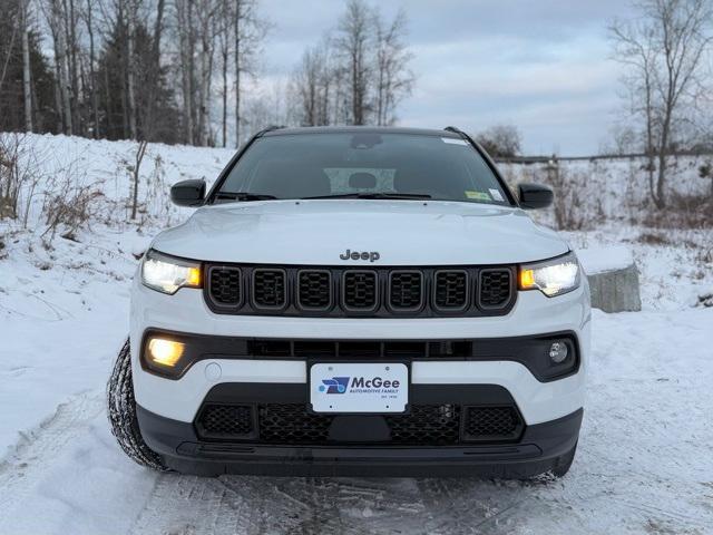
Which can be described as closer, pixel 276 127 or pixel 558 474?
pixel 558 474

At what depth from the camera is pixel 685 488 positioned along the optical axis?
2578 millimetres

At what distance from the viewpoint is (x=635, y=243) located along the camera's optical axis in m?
14.9

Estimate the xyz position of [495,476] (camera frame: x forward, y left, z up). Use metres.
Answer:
(2.00, -0.46, -0.69)

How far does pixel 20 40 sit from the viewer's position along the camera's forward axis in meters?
23.4

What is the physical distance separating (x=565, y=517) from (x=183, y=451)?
4.71 ft

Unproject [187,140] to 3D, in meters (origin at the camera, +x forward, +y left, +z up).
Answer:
(32.16, 8.98, 6.72)

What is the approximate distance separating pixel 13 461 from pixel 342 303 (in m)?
1.73

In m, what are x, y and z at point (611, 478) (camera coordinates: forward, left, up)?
(2.65, -1.12, -0.92)

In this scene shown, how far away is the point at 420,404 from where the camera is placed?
1893 millimetres

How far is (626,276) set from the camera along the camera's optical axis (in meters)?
6.69

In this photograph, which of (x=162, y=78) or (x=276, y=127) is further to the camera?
(x=162, y=78)

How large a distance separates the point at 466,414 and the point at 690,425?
2.11 m

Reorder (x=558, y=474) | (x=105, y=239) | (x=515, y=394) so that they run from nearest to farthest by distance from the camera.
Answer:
(x=515, y=394) → (x=558, y=474) → (x=105, y=239)

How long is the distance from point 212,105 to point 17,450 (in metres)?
37.6

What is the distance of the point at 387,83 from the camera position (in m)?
42.0

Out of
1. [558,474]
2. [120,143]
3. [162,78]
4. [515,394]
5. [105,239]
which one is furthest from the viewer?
[162,78]

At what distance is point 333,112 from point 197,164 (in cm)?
3636

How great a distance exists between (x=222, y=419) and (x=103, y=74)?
42.8m

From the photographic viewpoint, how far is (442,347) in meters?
1.92

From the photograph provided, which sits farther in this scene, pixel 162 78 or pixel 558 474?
pixel 162 78

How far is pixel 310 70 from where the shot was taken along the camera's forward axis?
170 feet

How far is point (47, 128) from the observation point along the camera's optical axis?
37938 mm
